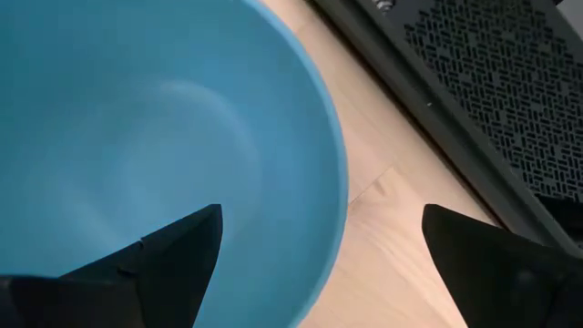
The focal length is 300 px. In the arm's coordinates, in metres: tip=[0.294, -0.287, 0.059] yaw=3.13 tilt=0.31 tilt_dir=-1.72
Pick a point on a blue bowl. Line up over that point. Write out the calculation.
Blue bowl: at (168, 117)
Spot straight below the gripper: (306, 191)
Gap right in the image ≈ -0.077 m
Gap up in the image ≈ 0.041 m
Image right, in the arm's axes = (cos(yaw), sin(yaw)) = (cos(3.13), sin(3.13)) = (-1.000, 0.012)
Image up, in the arm's axes = (-sin(yaw), cos(yaw)) = (-0.012, -1.000)
Move = gap right · image right + gap up · image up = -0.077 · (-1.000, 0.012) + 0.041 · (-0.012, -1.000) = (0.077, -0.042) m
Goal = tip + move = (0.294, -0.287) + (0.077, -0.042) = (0.371, -0.329) m
Length of the move = √(0.077² + (-0.042)²) = 0.088 m
Lined up to begin with (within 0.02 m)? 0.088 ≥ 0.02, so no
